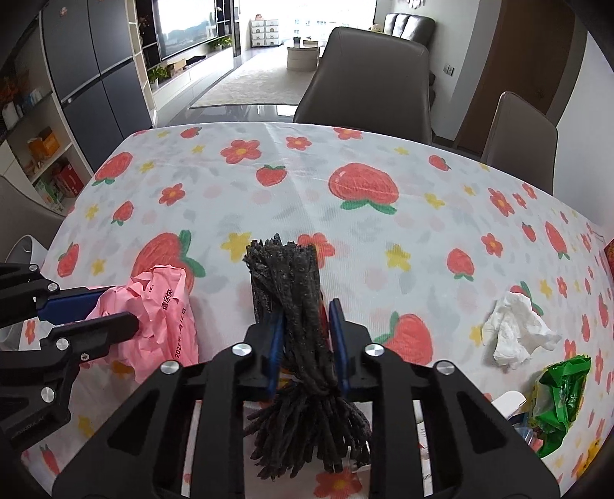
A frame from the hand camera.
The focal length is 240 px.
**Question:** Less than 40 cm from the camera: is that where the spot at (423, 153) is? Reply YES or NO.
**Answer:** YES

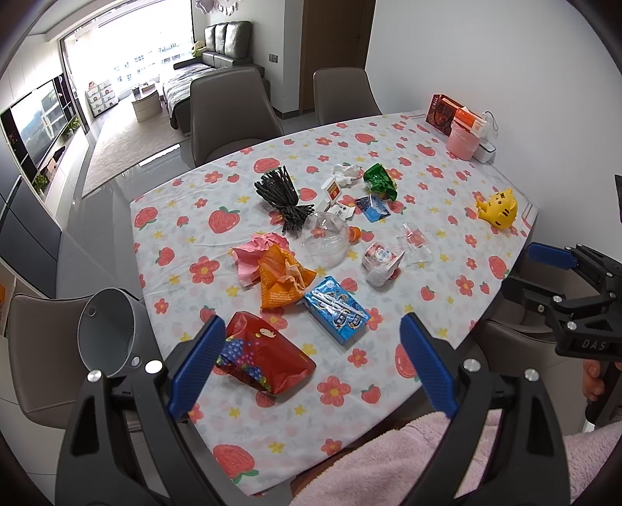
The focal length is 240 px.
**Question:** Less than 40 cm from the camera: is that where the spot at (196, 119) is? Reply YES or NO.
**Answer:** NO

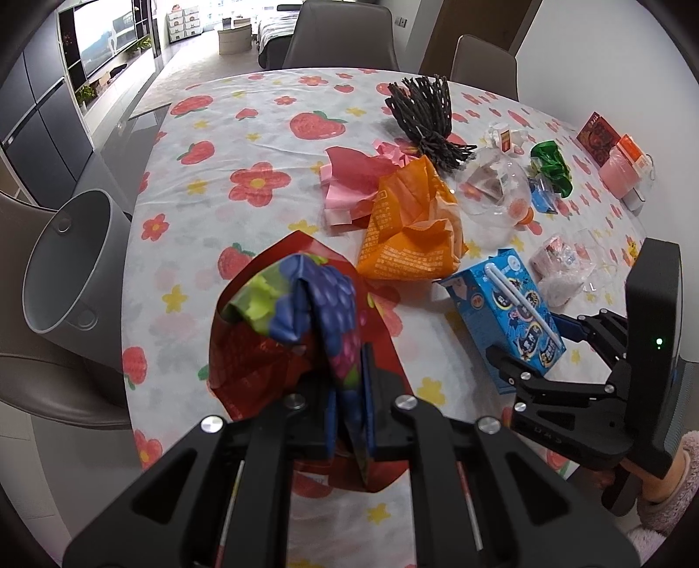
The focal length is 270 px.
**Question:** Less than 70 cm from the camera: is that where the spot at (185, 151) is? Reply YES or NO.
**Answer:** YES

